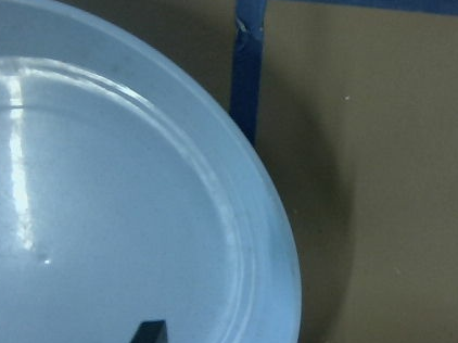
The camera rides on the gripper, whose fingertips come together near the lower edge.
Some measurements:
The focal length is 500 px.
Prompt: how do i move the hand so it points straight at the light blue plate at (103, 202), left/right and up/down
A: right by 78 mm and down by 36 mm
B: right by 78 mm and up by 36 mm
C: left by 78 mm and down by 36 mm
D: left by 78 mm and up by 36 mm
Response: D

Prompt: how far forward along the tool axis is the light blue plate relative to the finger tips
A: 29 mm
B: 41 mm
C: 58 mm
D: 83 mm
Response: A

